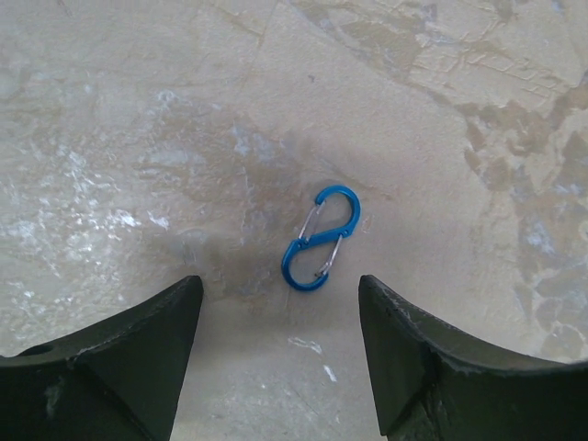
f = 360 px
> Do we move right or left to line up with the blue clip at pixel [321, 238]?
right
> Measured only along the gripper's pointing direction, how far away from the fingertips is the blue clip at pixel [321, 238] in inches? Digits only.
1.0
